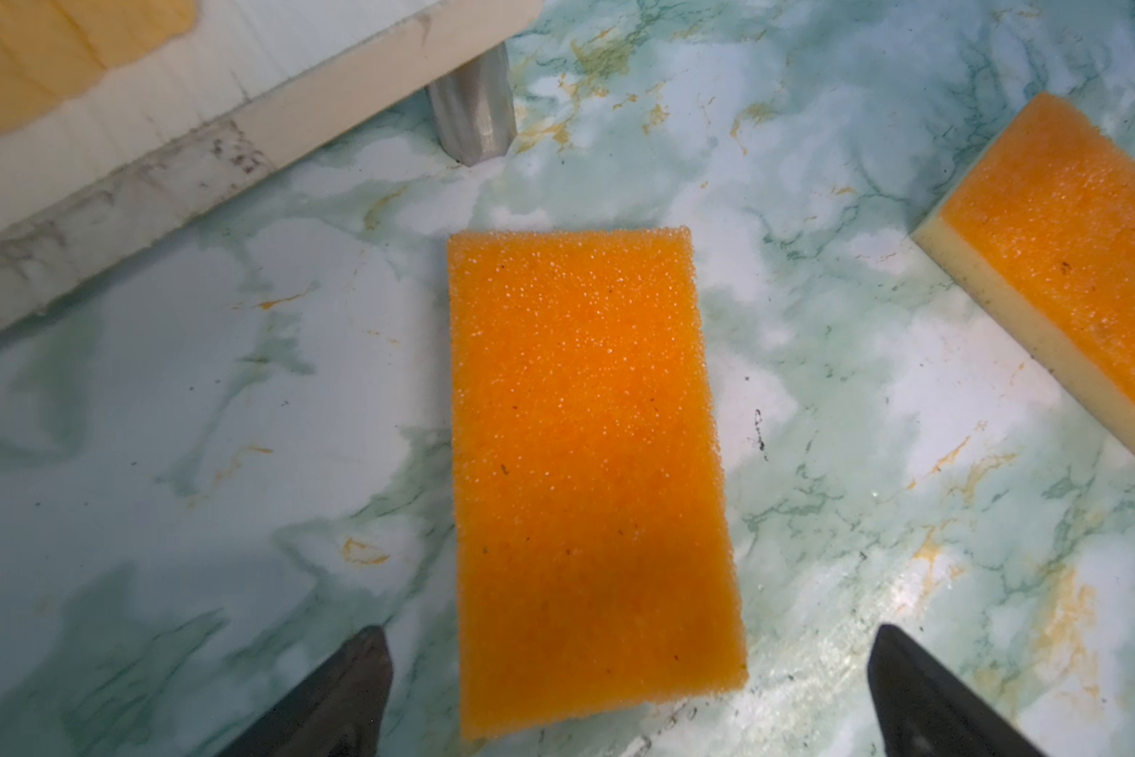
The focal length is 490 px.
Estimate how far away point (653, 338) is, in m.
0.14
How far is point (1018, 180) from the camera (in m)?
0.17
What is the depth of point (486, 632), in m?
0.12
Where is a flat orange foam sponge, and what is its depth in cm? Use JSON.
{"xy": [590, 478], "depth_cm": 12.9}
